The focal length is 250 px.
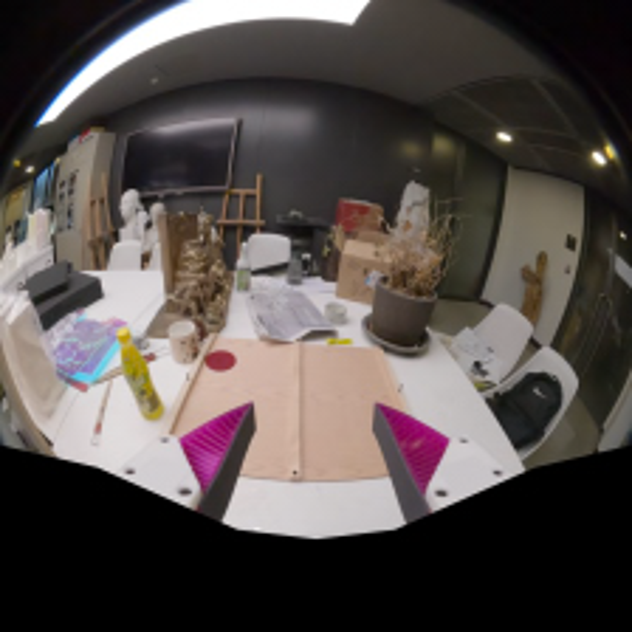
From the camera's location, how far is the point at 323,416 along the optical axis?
54.6 centimetres

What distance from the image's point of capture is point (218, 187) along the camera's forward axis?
2.209 m

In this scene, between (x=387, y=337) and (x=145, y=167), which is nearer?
(x=387, y=337)

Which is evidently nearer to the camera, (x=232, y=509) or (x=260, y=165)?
(x=232, y=509)

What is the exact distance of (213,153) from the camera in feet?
6.683

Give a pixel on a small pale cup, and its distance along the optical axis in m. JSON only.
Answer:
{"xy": [187, 342], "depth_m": 0.609}

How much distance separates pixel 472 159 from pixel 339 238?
3.357 metres

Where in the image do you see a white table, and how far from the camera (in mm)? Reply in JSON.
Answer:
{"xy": [311, 509], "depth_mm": 335}

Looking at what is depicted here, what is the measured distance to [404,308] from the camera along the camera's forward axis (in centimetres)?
75.4

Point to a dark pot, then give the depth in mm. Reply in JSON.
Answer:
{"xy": [404, 311], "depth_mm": 759}

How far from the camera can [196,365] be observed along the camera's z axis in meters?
0.607

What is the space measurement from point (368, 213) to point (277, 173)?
107.0 cm

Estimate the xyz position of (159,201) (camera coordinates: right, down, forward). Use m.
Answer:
(-1.845, -1.333, 2.224)

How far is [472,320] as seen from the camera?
10.162 feet

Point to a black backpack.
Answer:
(531, 404)

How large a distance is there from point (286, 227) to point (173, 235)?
191.9 cm

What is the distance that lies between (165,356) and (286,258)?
152.7cm

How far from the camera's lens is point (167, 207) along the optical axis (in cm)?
227.8

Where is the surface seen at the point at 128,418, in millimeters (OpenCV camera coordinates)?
(-446, 246, 411)

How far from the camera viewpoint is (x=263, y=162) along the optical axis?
2248 mm

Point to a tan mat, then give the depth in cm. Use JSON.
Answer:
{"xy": [303, 390], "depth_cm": 61.4}

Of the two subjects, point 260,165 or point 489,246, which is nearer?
point 260,165

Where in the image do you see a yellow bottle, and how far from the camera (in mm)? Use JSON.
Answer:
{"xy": [136, 371], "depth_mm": 378}
